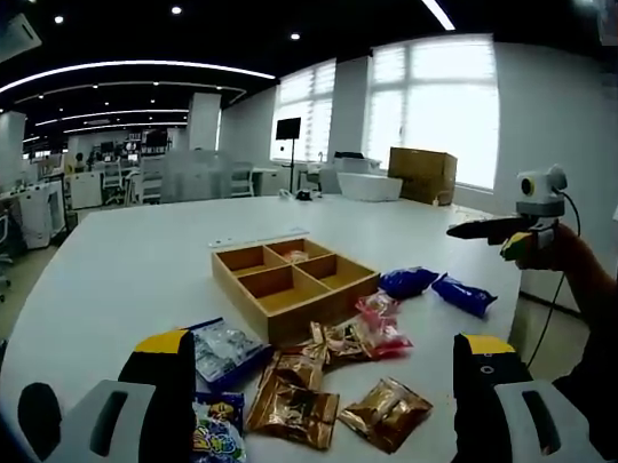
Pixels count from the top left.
the cardboard box at (421, 173) ↔ the white table at (152, 258) distance:
1711 mm
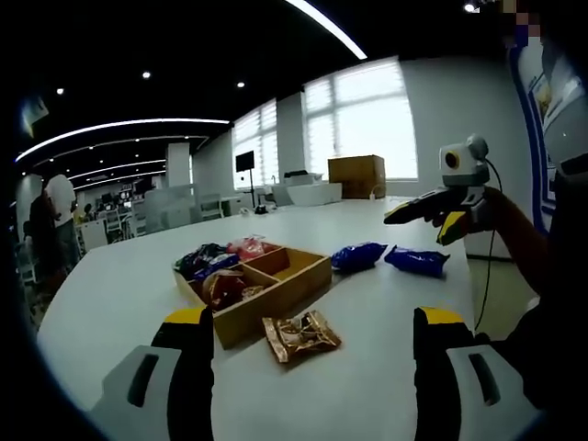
the white table at (387, 367) ↔ the wooden box at (358, 176) distance:
1668 mm
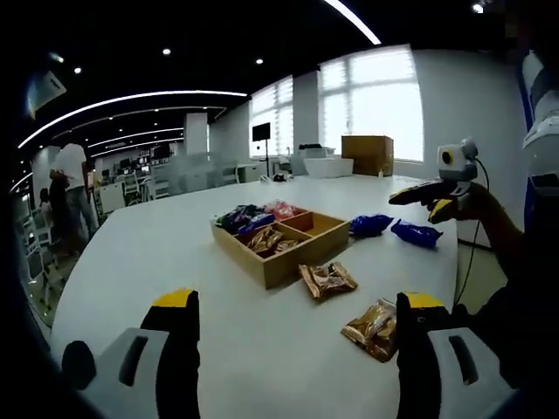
the big white table at (175, 253) ↔ the spot at (179, 245) distance:
36 mm
